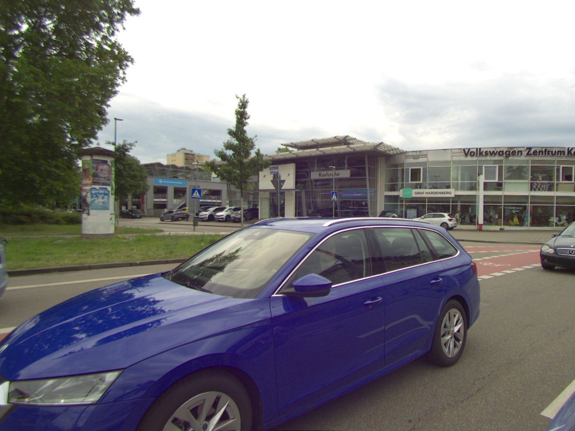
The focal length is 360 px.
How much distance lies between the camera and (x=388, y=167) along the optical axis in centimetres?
3650

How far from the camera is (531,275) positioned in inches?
341

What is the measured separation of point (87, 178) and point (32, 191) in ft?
30.6

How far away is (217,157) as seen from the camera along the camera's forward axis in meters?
16.7

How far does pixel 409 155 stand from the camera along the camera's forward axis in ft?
113

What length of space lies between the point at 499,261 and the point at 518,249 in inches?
194

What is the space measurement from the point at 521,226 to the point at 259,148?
2611 centimetres

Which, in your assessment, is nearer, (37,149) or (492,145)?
(37,149)

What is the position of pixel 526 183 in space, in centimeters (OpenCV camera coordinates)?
(2139, -273, 3089)

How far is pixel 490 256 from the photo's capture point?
41.2ft

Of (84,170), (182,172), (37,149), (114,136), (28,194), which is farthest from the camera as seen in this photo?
(182,172)

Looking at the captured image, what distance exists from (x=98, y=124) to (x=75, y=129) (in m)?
6.24

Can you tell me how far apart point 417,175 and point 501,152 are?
926cm

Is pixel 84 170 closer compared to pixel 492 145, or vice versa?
pixel 84 170

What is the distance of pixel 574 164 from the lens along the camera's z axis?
99.7ft

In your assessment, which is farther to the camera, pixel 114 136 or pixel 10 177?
pixel 114 136

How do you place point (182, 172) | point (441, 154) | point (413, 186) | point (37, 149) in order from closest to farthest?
point (37, 149) < point (441, 154) < point (413, 186) < point (182, 172)

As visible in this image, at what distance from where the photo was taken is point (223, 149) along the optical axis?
17444 mm

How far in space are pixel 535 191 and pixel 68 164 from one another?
1474 inches

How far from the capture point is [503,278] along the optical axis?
824cm

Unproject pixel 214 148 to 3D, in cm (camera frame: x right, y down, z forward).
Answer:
(-348, -309, 1729)

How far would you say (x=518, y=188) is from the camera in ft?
102

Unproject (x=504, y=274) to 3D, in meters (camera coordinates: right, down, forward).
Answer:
(5.62, 1.46, 8.98)
